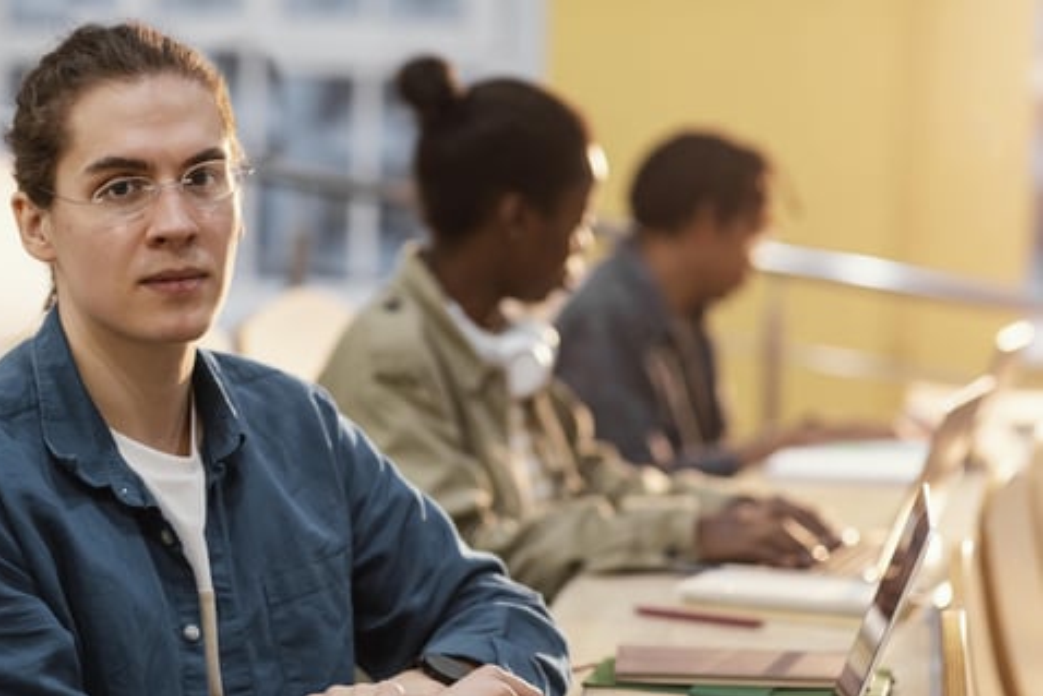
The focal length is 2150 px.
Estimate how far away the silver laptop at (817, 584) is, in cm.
248.4
